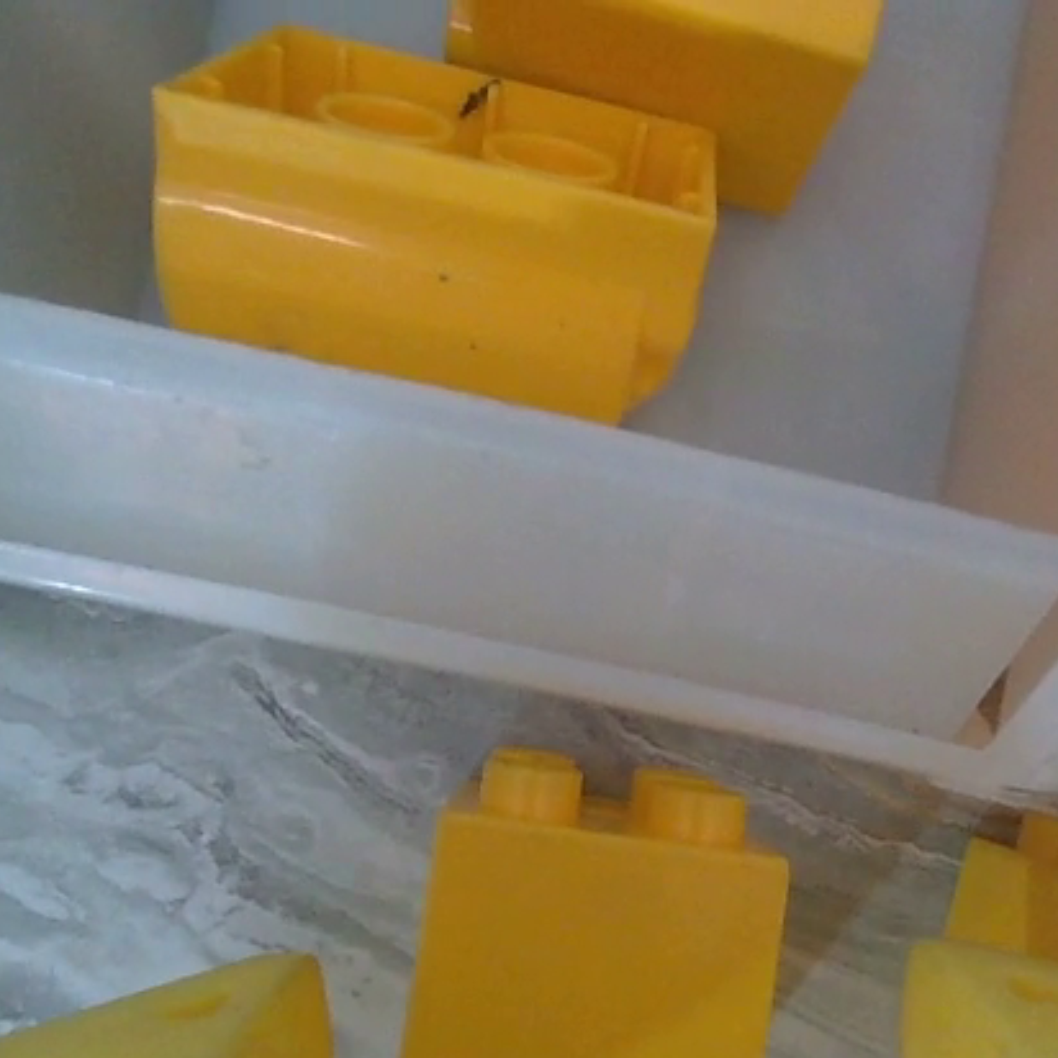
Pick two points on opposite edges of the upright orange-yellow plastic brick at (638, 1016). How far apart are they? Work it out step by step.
Physical span ≈ 3.2 cm
Edge pixels: (414, 984), (770, 1035)
Apparent span = √((770 - 414)² + (1035 - 984)²) = 360 px
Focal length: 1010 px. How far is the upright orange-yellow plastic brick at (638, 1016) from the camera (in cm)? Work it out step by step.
Depth = focal length · physical span / apparent span = 1010 · 3.2 / 360 = 9.0 cm
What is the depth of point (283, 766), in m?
0.117
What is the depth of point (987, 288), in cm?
12.2
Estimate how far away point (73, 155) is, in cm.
9.5
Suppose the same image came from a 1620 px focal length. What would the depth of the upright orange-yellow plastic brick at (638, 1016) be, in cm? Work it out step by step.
Depth = focal length · physical span / apparent span = 1620 · 3.2 / 360 = 14.4 cm
